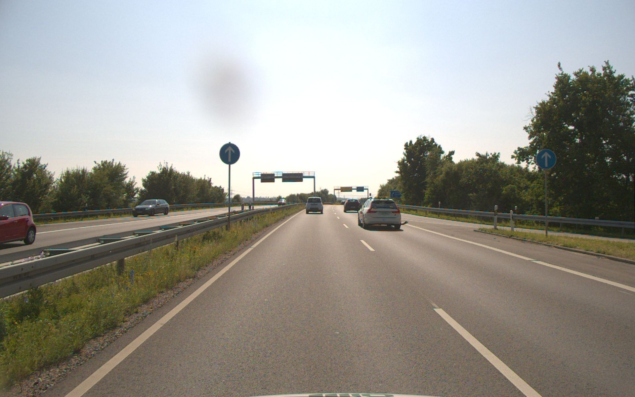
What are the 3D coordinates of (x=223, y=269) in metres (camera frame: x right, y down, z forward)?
(-2.06, 1.46, 11.06)

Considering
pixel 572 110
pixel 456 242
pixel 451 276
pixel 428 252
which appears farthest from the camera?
pixel 572 110

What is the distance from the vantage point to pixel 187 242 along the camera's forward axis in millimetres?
15834

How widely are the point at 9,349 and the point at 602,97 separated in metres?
35.7

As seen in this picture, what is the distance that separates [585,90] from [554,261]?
24.6m

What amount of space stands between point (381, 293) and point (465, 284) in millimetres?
1908

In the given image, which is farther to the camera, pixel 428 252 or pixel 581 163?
pixel 581 163

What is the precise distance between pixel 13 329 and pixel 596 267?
11.5m

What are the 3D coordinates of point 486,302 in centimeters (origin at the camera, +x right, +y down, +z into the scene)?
(241, 150, 786)

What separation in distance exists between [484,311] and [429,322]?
119cm

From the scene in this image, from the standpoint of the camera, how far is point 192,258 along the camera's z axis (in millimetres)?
11073

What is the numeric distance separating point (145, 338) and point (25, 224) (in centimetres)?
1531

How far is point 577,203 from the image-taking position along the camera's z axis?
3283 cm

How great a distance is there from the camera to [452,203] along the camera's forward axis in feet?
164

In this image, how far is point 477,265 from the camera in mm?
12141

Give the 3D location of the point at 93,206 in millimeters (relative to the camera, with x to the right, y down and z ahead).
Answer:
(-22769, 1109, 52939)

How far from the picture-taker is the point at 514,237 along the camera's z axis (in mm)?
21277

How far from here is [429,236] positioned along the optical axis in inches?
841

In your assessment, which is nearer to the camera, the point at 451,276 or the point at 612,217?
the point at 451,276

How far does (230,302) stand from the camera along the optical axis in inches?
302

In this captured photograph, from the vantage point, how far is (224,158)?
19.8 metres

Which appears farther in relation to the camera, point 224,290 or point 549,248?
point 549,248

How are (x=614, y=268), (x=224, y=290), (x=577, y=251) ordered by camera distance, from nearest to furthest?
(x=224, y=290), (x=614, y=268), (x=577, y=251)
